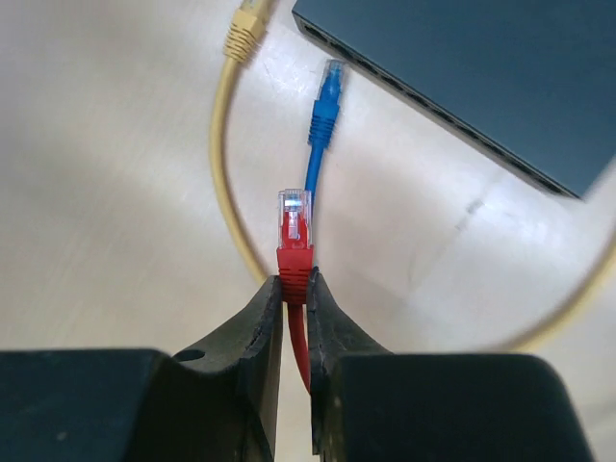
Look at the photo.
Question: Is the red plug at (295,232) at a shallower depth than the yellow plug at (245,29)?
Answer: Yep.

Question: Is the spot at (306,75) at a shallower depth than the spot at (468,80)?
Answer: Nope.

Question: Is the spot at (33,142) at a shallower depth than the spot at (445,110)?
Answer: Nope.

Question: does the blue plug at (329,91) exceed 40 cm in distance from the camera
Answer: Nope.

